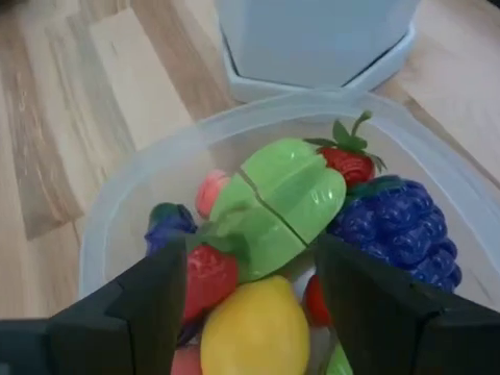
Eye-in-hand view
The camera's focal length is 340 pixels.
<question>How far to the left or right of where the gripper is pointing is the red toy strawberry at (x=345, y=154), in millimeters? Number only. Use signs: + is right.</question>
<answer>50</answer>
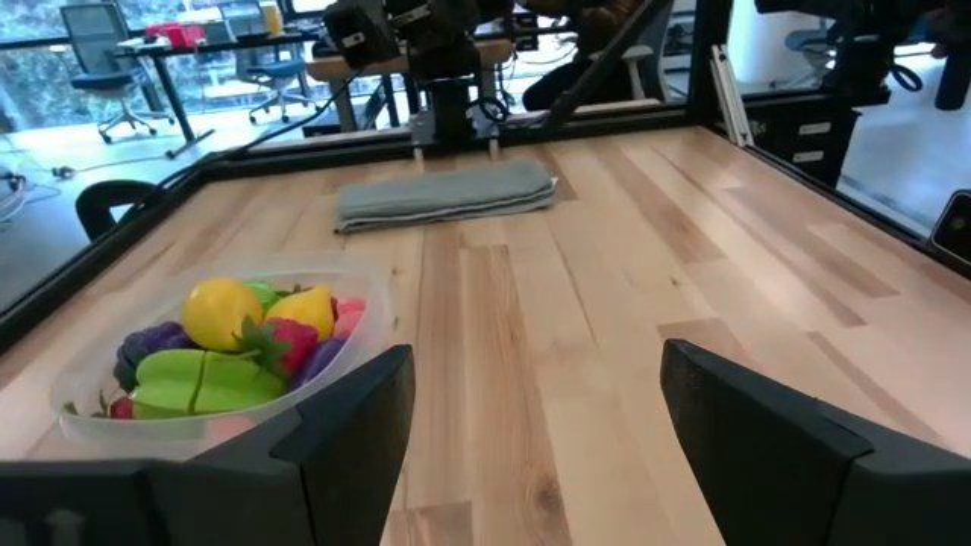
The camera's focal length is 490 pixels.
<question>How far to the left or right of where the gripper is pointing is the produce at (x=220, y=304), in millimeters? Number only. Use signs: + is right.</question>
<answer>-168</answer>
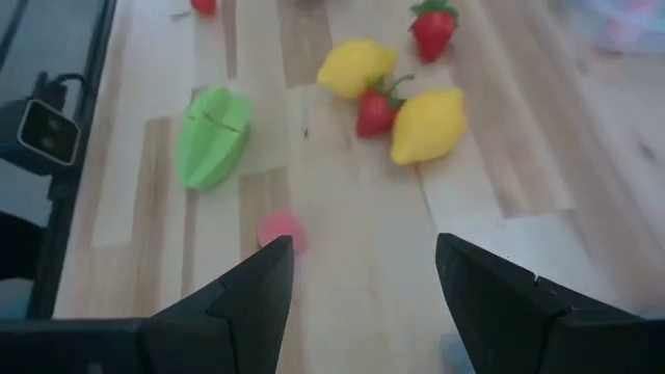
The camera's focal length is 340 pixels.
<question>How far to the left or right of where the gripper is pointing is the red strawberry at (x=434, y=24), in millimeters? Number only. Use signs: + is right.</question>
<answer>66</answer>
